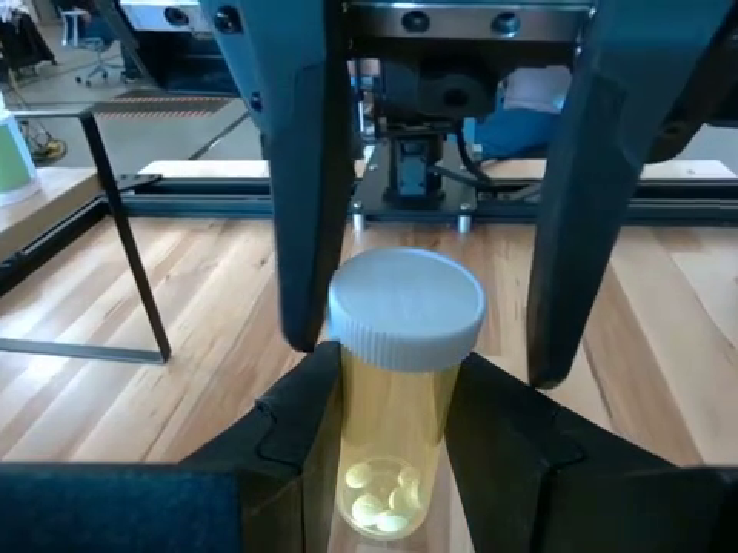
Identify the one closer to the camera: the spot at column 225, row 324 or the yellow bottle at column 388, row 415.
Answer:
the yellow bottle at column 388, row 415
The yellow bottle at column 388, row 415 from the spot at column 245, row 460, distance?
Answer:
3.7 centimetres
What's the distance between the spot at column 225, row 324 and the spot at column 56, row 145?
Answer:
405.4 centimetres
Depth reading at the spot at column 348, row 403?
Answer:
9.3 centimetres
